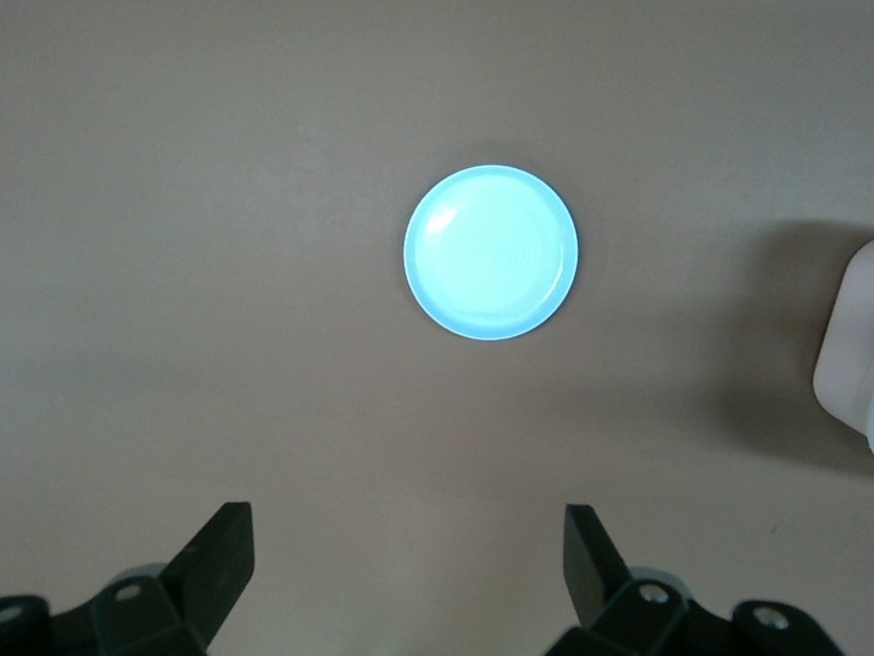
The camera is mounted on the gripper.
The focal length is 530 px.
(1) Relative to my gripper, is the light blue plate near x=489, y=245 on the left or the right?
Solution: Right.
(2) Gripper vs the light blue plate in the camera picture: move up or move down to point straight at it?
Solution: Up.
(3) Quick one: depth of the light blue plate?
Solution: 57.6 centimeters.
